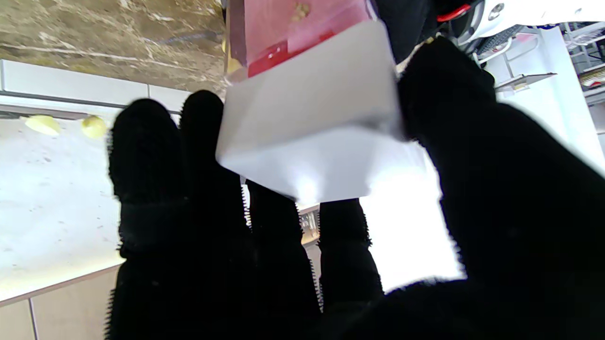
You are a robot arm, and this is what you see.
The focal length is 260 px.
(1) Depth to point (51, 263), please. [m] Just the number.
Solution: 0.430
(2) Depth to point (250, 93), please. [m] Just the number.
Solution: 0.099
(3) Depth to point (587, 137), please. [m] Just the number.
Solution: 2.186
